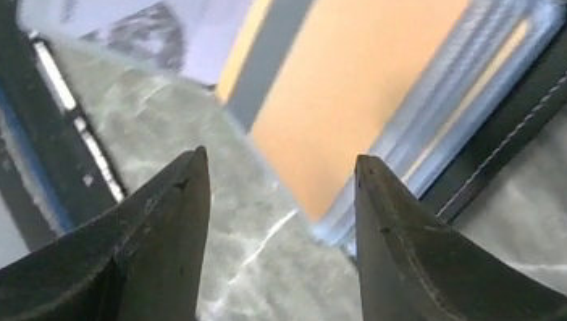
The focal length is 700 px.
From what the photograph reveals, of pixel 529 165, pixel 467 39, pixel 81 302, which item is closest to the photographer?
pixel 81 302

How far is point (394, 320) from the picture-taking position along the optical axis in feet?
0.263

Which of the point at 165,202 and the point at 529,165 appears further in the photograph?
the point at 529,165

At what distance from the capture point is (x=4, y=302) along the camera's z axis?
0.073 m

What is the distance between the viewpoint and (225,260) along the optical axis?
0.271 metres

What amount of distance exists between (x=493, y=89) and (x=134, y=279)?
94 millimetres

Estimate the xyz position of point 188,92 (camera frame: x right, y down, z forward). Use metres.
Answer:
(-0.034, -0.025, 0.250)

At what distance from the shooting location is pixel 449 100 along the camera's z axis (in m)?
0.157

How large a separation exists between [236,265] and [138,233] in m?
0.172

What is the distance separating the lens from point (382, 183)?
12.1 centimetres

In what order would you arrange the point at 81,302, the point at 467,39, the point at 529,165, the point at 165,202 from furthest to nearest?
the point at 529,165, the point at 467,39, the point at 165,202, the point at 81,302

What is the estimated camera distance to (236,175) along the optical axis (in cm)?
24.7

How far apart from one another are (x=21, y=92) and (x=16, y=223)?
88mm

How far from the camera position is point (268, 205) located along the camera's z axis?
241 millimetres

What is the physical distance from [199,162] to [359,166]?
1.21 inches

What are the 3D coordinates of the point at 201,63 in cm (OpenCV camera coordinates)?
(-2.5, -3.0, 21.6)

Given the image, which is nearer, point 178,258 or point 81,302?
point 81,302

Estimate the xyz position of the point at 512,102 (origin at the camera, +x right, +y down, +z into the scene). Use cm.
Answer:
(5.0, -1.3, 15.2)

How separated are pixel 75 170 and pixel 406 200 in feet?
0.815

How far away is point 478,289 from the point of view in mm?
77

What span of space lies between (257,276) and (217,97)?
0.245 ft

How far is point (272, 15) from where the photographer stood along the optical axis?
188mm
